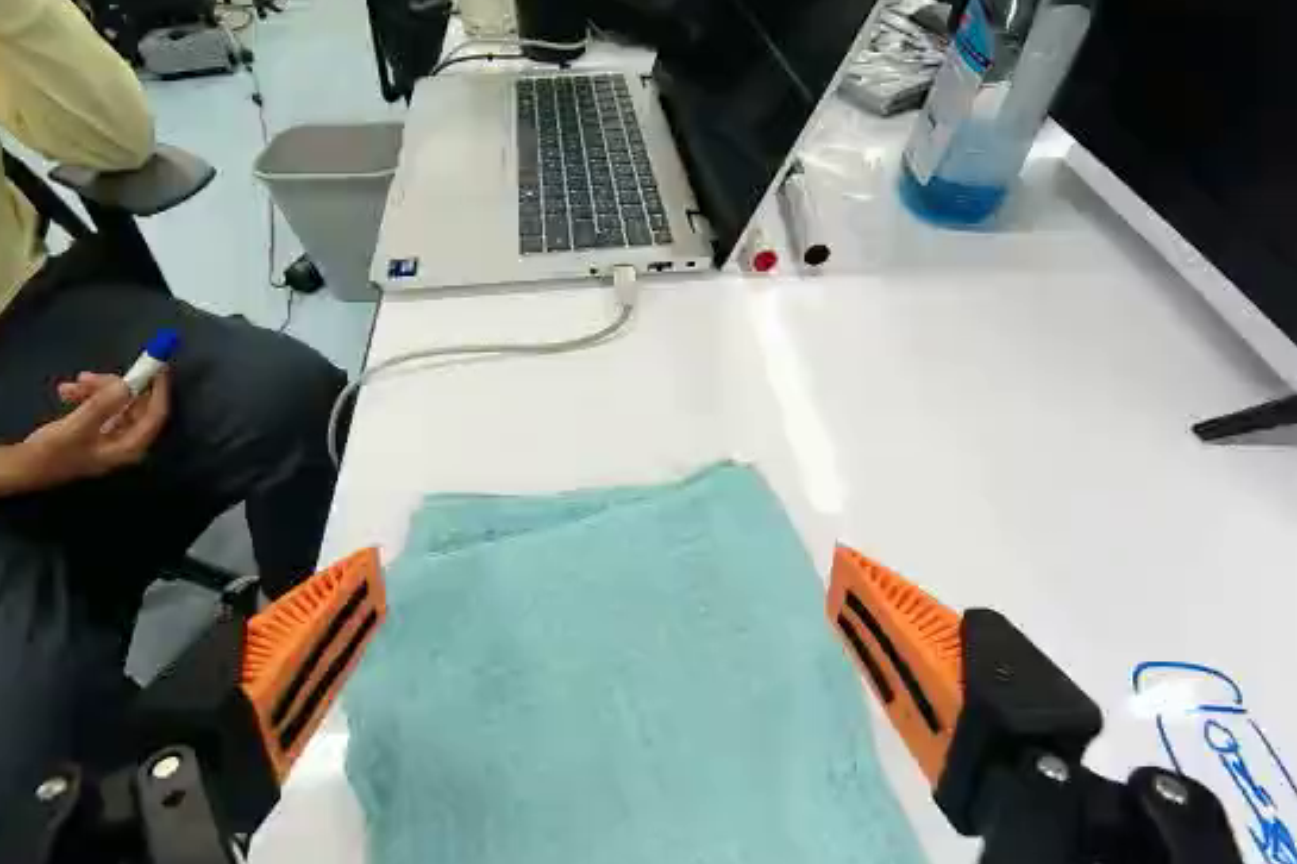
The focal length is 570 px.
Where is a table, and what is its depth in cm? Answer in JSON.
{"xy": [955, 401], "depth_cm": 31.0}
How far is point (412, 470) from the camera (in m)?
0.28
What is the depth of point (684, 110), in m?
0.46
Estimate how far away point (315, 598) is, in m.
0.15
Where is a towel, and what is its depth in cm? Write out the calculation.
Location: (615, 762)
Opposite edges: (349, 774), (870, 719)
Apparent size = sqrt((870 - 349)^2 + (774 - 719)^2) = 524 px
True size ≈ 18.3 cm
Distance = focal length * true size / apparent size = 570 * 18.3 / 524 = 19.9 cm
